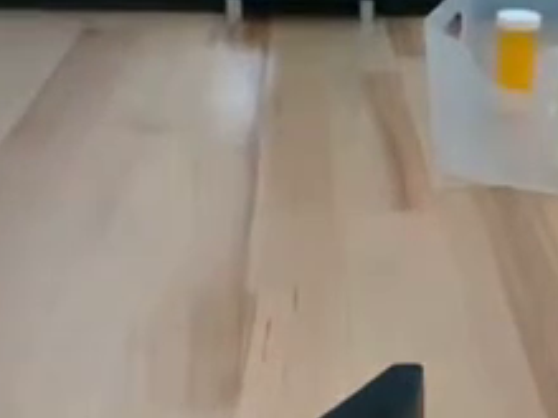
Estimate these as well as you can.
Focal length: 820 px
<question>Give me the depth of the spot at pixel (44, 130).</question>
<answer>Roughly 20.5 inches</answer>
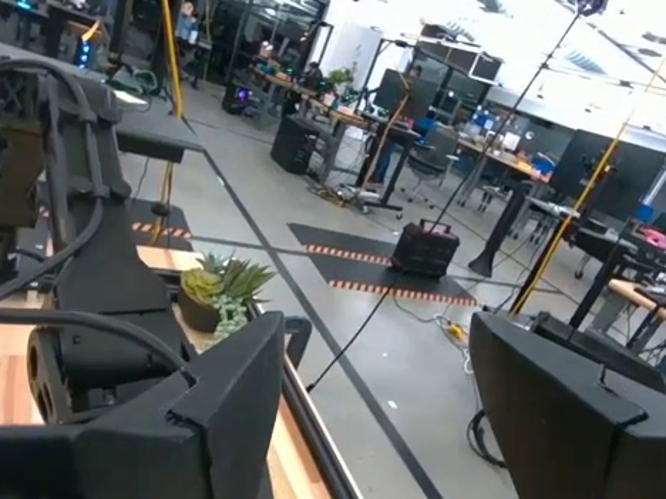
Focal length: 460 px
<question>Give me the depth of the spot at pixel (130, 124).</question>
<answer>Roughly 42.7 inches</answer>
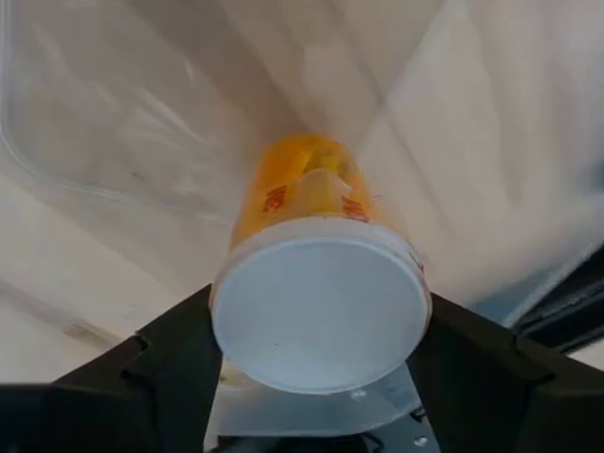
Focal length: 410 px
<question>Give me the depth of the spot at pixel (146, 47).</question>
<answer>Roughly 4.9 inches</answer>
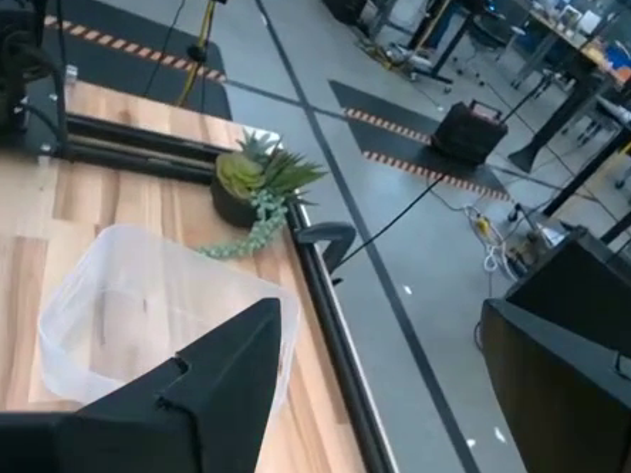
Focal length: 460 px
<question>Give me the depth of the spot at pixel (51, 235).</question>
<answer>Roughly 19.5 inches</answer>
